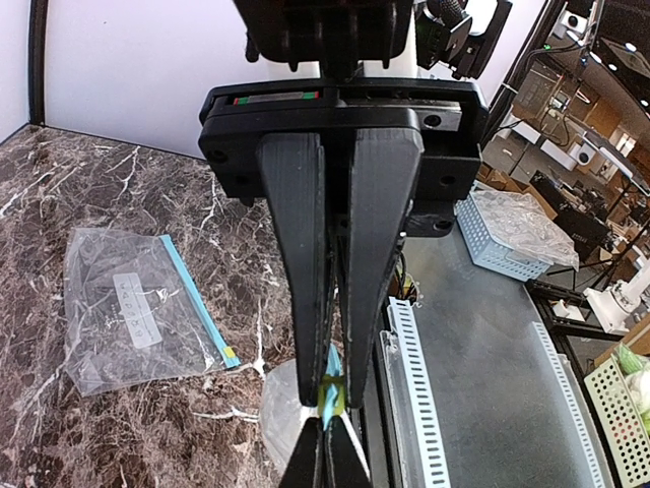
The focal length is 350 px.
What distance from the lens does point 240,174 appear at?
13.0cm

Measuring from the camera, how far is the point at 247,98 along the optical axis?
0.114 metres

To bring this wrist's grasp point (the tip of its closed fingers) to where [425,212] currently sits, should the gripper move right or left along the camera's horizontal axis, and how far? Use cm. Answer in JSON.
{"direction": "right", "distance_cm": 4.1}

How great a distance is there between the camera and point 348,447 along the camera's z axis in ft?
0.238

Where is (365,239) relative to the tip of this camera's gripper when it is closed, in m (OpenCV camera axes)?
(0.011, -0.056, 0.000)

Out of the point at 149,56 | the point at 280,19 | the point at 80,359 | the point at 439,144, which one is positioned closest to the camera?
the point at 280,19

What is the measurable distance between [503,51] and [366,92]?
69.5 cm

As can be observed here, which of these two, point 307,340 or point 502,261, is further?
point 502,261

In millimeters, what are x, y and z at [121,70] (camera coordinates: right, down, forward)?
(-405, -362, 583)

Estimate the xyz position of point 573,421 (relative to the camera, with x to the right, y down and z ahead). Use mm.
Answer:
(476, 325, 466)

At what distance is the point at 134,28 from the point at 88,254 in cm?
46.3

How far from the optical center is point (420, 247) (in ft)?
2.269

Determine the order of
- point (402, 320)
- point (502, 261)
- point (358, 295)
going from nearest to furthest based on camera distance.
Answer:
point (358, 295), point (402, 320), point (502, 261)

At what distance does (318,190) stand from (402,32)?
0.048m

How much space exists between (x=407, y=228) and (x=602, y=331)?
945mm

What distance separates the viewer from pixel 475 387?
1.526ft

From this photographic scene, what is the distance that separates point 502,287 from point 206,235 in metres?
0.617

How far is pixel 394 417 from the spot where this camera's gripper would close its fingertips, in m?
0.350

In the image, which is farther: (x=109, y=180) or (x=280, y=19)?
(x=109, y=180)

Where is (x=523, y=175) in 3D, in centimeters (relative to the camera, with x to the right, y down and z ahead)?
(245.4, -83.1, 357.7)

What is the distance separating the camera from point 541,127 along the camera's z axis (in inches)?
26.64

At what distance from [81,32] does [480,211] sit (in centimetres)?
96.8

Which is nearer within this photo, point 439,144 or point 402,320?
point 439,144

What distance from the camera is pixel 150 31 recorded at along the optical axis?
0.538 metres

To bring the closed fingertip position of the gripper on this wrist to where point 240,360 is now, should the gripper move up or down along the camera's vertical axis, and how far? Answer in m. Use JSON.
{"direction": "down", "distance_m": 0.079}

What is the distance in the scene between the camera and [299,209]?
0.317ft

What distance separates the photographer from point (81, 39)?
1.719ft
